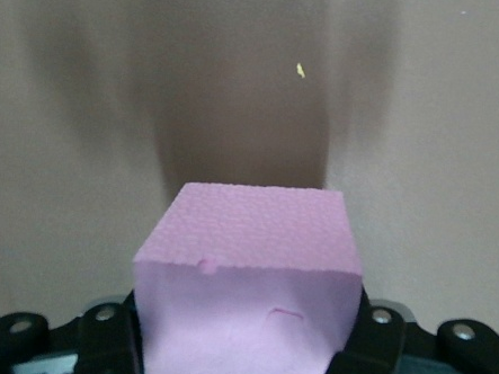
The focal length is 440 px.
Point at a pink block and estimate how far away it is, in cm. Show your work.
Location: (248, 272)
Endpoints: (135, 286), (361, 286)
Apparent size = 361 - 135 = 226 px
Real size: about 5.9 cm
Depth = focal length * real size / apparent size = 440 * 5.9 / 226 = 11.5 cm
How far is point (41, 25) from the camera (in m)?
0.168
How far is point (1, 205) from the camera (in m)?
0.191
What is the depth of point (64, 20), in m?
0.168
